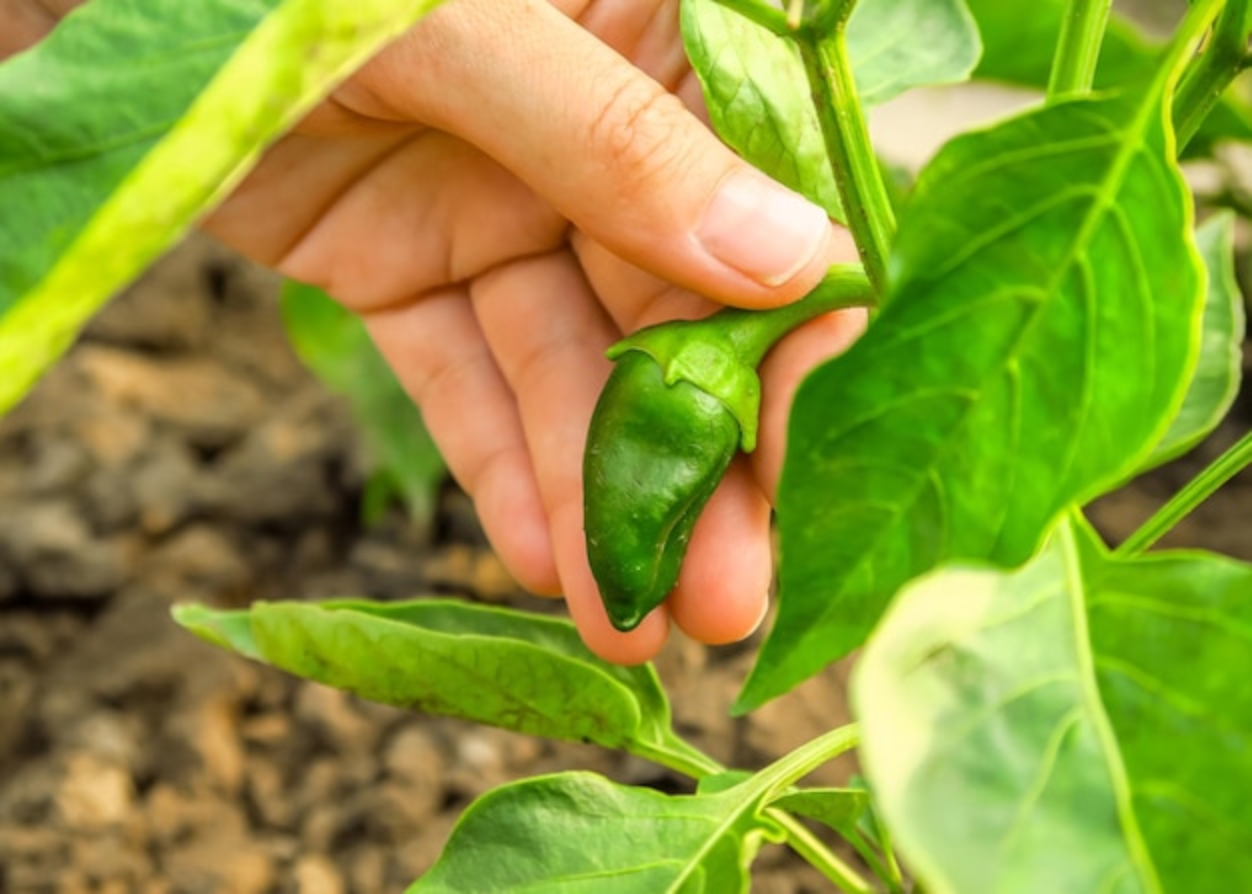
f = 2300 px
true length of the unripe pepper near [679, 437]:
6.1cm
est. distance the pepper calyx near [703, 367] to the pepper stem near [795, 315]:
2.4cm
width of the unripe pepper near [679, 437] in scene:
2.2cm
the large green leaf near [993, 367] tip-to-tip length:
9.4cm
